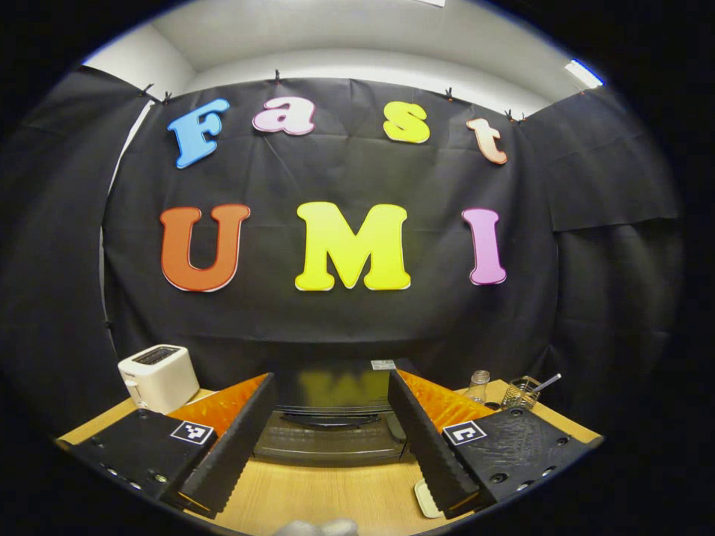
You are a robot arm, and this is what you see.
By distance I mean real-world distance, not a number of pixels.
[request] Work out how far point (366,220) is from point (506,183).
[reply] Approx. 608 mm
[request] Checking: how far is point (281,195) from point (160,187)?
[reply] Approx. 455 mm
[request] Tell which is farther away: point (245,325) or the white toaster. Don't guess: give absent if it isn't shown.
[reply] Point (245,325)
